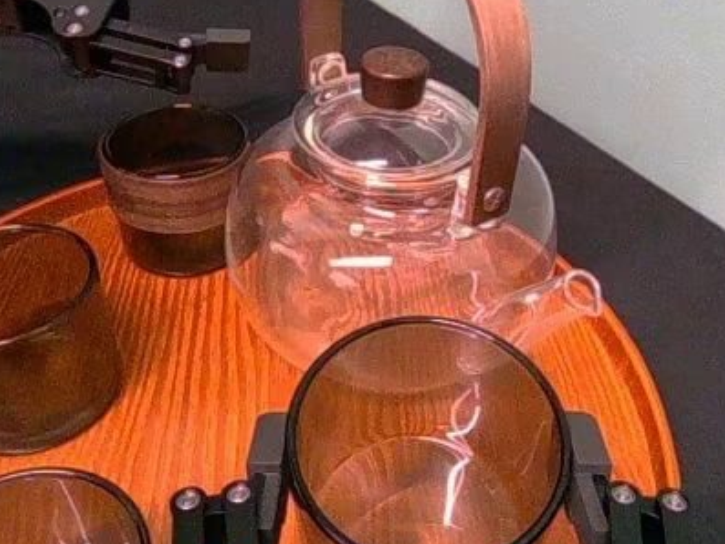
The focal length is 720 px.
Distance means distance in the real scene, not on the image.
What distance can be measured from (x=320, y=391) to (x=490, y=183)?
0.096 m

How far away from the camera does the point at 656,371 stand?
318 millimetres

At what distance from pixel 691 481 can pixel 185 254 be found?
0.782 ft

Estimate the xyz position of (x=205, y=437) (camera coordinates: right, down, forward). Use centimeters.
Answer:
(-6.0, 6.4, 28.7)

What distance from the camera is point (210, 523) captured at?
0.156 m

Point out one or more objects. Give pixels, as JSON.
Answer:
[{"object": "glass", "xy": [426, 440]}]

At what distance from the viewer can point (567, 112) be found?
0.488m

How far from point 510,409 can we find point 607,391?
0.128 meters

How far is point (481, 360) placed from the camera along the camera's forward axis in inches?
7.66

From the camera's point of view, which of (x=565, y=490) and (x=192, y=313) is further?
(x=192, y=313)

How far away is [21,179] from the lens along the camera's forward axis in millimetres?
420

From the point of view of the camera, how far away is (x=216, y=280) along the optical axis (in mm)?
356

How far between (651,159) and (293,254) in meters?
0.269

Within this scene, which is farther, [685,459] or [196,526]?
[685,459]

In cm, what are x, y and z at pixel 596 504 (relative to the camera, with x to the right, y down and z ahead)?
(5.1, 5.1, 15.9)

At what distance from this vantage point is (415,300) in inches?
10.49

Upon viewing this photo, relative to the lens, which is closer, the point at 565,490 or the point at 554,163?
the point at 565,490

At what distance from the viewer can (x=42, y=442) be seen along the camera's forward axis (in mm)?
277
